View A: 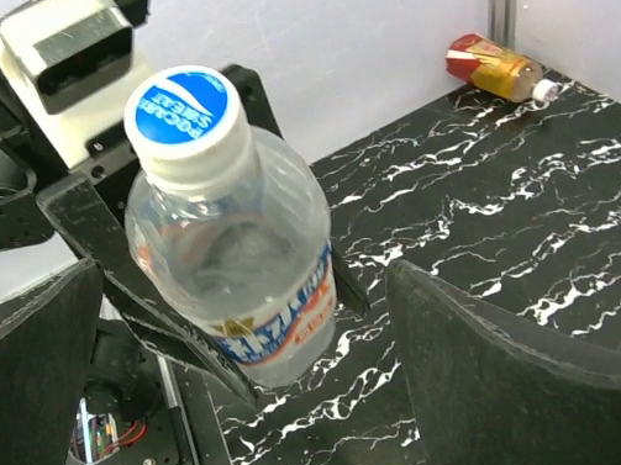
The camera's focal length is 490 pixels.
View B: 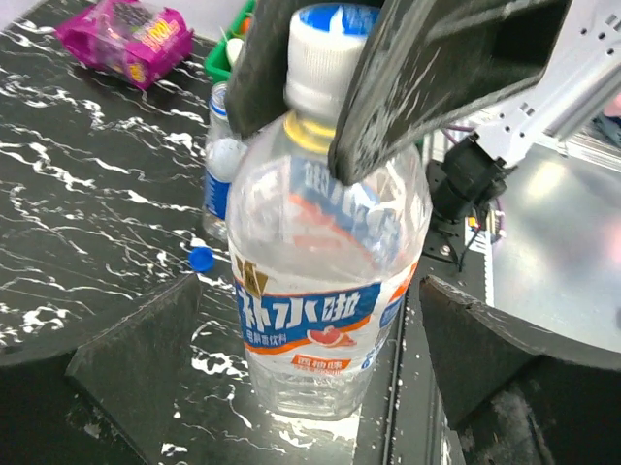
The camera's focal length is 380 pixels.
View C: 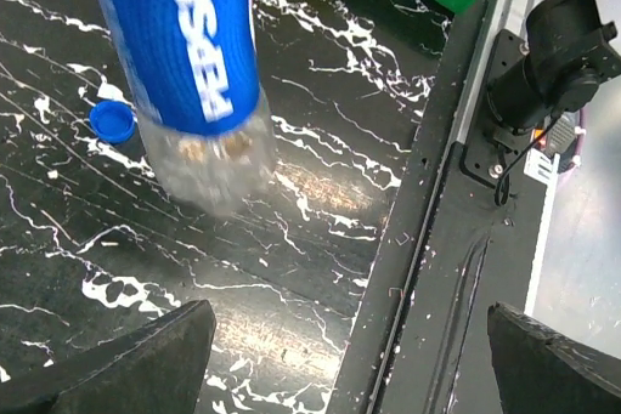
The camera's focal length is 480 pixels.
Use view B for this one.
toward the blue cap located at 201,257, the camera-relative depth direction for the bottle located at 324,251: farther
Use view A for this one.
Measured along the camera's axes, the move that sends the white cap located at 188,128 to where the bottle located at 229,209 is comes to 1 cm right, 2 cm down and 2 cm forward.
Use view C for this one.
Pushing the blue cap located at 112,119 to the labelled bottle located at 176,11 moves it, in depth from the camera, closer
